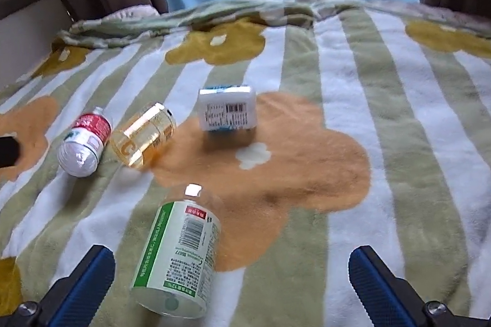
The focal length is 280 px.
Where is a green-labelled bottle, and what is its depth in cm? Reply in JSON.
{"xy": [179, 262], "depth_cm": 19.7}
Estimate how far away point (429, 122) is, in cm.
31.8
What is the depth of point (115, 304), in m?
0.23
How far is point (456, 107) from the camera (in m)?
0.32
